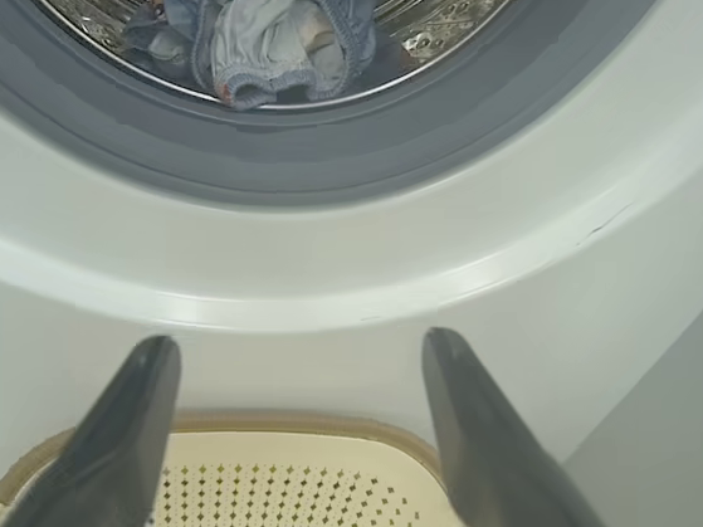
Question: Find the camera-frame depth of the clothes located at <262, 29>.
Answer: 341 mm.

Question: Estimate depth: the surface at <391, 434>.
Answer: 410 mm.

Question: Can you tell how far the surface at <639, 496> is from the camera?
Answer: 572 mm.

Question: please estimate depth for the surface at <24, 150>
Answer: 261 mm.

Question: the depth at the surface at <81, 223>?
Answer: 296 mm.

